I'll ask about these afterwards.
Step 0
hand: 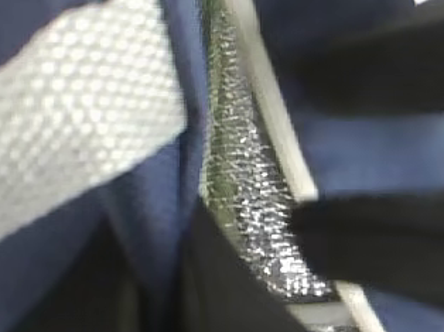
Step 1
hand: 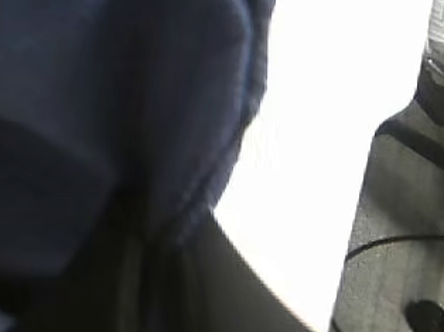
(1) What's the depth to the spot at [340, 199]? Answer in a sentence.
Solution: Seen from the camera, the spot at [340, 199] lies at a depth of 15.2 inches.
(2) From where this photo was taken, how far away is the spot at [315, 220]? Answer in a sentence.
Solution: The spot at [315, 220] has a depth from the camera of 14.6 inches.
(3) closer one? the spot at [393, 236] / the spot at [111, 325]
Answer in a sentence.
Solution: Between the spot at [111, 325] and the spot at [393, 236], the nearer to the camera turns out to be the spot at [111, 325].
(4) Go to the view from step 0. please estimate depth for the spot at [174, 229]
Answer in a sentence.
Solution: From where the picture was taken, the spot at [174, 229] is about 4.0 inches away.
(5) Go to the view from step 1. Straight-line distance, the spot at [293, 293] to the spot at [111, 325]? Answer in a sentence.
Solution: A straight line from the spot at [293, 293] to the spot at [111, 325] would be 11.1 inches long.
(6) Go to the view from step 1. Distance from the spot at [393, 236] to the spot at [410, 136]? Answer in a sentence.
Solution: Taking depth into account, the spot at [410, 136] and the spot at [393, 236] are 7.9 inches apart.
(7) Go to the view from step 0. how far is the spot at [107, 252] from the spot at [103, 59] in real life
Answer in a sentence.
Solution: The direct distance between the spot at [103, 59] and the spot at [107, 252] works out to 1.0 inches.
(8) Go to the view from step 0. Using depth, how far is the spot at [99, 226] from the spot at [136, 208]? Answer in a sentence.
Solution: A string stretched from the spot at [99, 226] to the spot at [136, 208] would measure 0.4 inches.
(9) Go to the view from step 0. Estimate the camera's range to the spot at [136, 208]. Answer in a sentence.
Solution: Along the camera's viewing axis, the spot at [136, 208] is 3.8 inches out.
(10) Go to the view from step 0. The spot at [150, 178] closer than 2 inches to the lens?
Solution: No.
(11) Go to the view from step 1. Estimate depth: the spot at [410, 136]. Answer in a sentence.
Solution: Relative to the camera, the spot at [410, 136] sits at a depth of 56.5 inches.
